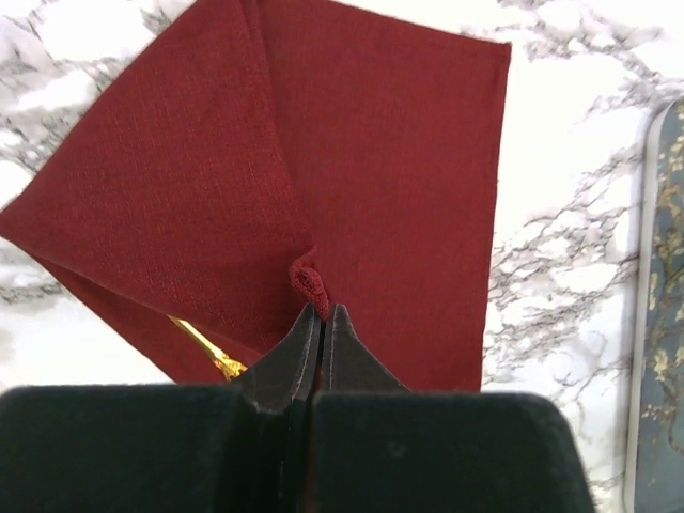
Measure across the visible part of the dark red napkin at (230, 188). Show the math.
Physical span: about 30.5 cm
Opposite edges: (40, 171), (493, 212)
Apparent span = sqrt((493 - 40)^2 + (212 - 171)^2) = 455 px
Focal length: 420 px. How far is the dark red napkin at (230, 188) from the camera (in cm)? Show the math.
Depth = focal length * physical span / apparent span = 420 * 30.5 / 455 = 28.2 cm
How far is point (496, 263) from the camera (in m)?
0.349
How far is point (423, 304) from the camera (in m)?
0.326
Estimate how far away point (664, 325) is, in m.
0.419
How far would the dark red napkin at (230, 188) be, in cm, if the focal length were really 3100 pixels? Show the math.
Depth = focal length * physical span / apparent span = 3100 * 30.5 / 455 = 207.8 cm
